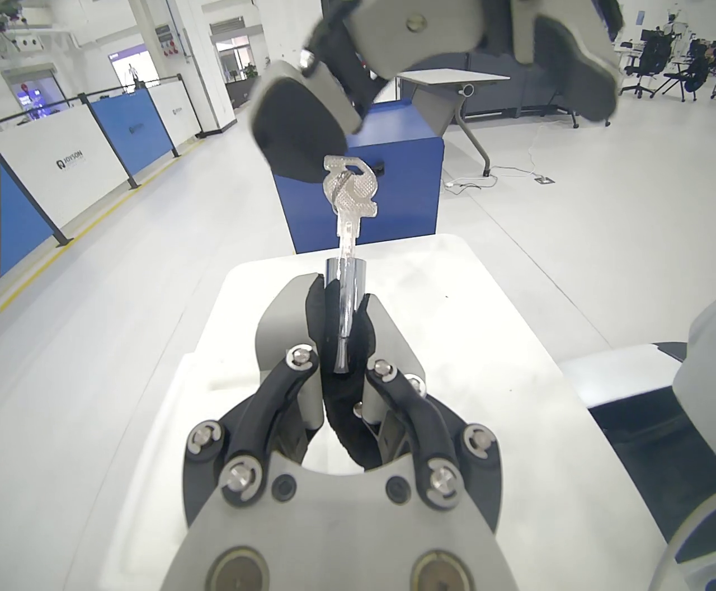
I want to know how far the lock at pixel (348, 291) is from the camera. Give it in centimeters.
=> about 12 cm
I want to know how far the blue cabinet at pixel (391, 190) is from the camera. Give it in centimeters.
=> about 64 cm
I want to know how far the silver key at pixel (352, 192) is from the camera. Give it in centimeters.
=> about 12 cm
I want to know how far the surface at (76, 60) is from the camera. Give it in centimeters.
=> about 345 cm
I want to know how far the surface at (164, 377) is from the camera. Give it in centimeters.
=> about 119 cm
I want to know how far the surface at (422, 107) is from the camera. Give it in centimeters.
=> about 240 cm
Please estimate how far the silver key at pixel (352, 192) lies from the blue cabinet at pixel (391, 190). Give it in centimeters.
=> about 56 cm
